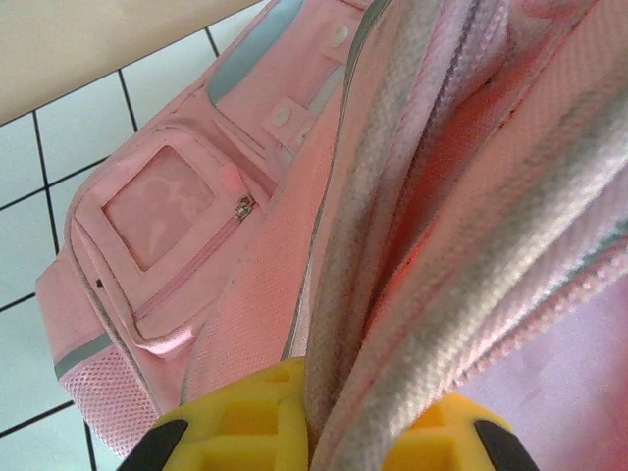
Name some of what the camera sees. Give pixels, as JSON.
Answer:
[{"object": "large soft pink fabric backpack", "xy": [167, 215]}]

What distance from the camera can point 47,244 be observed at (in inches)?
13.61

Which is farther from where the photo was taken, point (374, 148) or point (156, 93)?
point (156, 93)

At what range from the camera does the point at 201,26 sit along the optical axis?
15.56 inches

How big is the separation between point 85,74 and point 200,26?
0.128m

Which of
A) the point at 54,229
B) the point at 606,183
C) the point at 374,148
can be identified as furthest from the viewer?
the point at 54,229

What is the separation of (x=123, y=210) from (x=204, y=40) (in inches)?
7.94

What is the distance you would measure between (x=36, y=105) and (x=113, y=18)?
5.16 inches

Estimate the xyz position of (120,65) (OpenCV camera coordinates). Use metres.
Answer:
(-0.200, -0.180, 0.401)

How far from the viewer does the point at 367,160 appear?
7.1cm

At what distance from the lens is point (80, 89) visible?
397 mm

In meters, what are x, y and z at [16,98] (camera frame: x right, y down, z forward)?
(-0.301, -0.141, 0.390)

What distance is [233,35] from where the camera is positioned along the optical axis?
383mm

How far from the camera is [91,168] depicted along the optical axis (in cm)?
36.3

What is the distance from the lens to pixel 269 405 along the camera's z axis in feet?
0.230

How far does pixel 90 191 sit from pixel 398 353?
312 millimetres

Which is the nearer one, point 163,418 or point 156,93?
point 163,418

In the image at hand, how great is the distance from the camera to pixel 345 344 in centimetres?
7.0
